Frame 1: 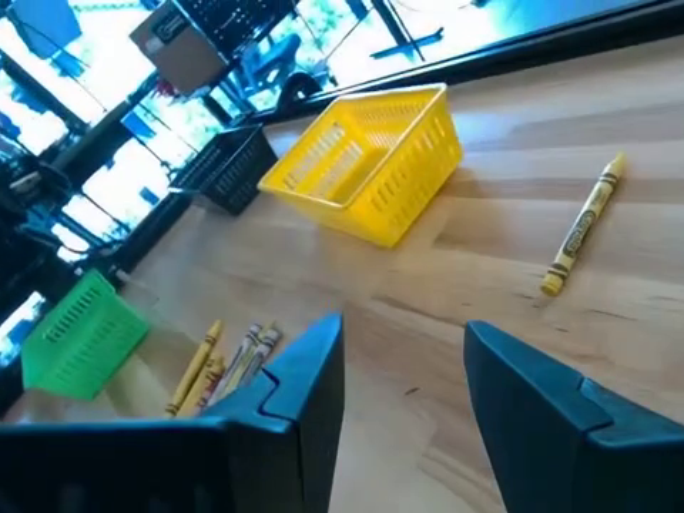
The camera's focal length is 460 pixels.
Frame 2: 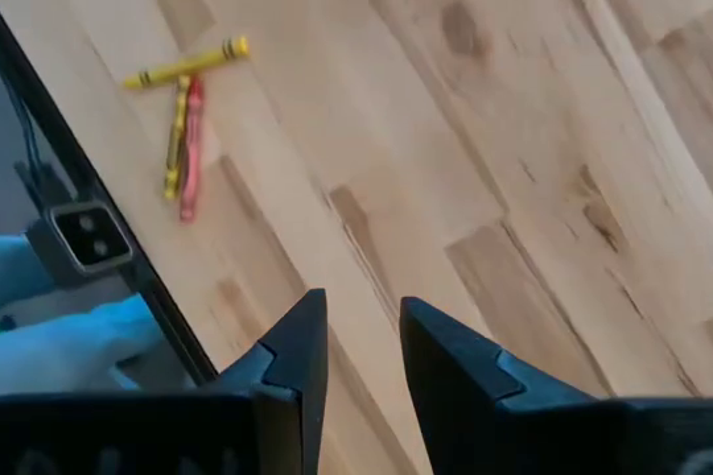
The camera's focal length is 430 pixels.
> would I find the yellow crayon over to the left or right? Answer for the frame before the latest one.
Right
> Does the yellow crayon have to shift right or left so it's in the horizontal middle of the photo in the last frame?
Right
